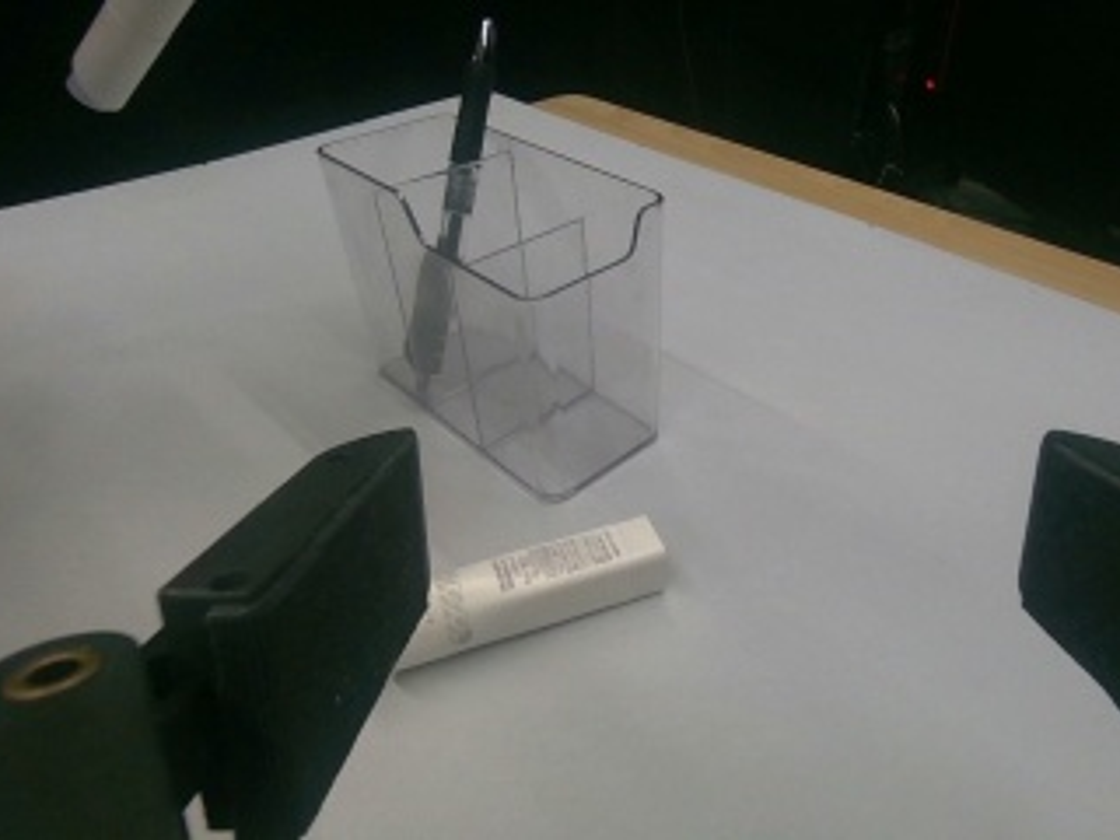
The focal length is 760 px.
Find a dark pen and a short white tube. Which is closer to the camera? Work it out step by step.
Dark pen: pixel (456, 194), depth ≈ 28.9 cm
Short white tube: pixel (544, 582), depth ≈ 22.5 cm
Depths: 22.5 < 28.9
Answer: short white tube
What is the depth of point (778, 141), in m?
1.622
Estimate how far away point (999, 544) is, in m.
0.265
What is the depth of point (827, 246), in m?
0.440
